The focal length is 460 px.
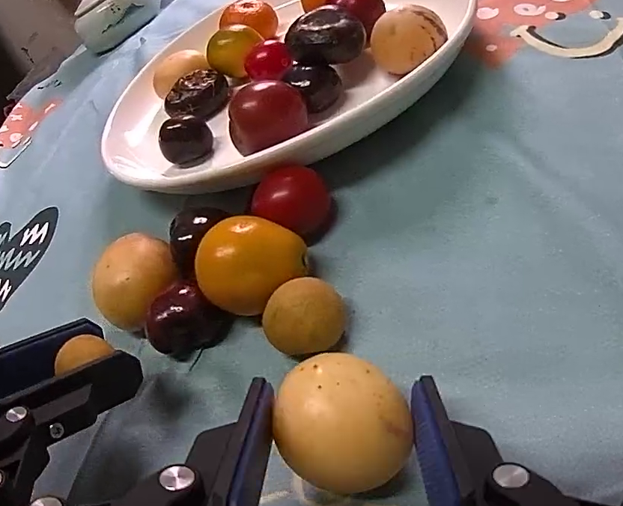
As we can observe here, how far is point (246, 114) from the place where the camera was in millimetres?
205

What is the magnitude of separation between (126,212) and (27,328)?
9.8cm

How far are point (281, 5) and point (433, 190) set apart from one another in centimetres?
25.1

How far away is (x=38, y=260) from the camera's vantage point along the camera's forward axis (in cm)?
29.1

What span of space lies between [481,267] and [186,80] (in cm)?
23.0

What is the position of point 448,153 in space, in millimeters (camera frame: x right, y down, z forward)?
(61, -45, 196)

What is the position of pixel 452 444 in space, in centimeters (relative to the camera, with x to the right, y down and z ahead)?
(2.8, 3.8, 8.2)

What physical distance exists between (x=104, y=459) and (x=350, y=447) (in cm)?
12.2

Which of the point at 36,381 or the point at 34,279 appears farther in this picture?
the point at 34,279

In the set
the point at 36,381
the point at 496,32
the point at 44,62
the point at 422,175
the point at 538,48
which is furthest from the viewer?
the point at 44,62

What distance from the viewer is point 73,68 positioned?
59.8 centimetres

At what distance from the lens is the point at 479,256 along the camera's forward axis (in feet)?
0.52

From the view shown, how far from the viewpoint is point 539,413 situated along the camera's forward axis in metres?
0.12

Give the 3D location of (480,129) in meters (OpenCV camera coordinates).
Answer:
(0.077, -0.058, 0.197)

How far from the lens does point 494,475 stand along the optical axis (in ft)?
0.23

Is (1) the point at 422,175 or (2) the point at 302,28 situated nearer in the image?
(1) the point at 422,175

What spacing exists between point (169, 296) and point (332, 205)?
8.1 centimetres

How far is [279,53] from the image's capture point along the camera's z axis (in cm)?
26.3

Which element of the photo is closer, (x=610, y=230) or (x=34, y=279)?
(x=610, y=230)

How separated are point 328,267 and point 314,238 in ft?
0.06

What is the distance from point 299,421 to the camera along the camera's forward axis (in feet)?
0.36

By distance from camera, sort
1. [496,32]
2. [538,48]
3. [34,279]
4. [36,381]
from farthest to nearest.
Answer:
[34,279] → [496,32] → [538,48] → [36,381]

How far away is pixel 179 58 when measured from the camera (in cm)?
30.4
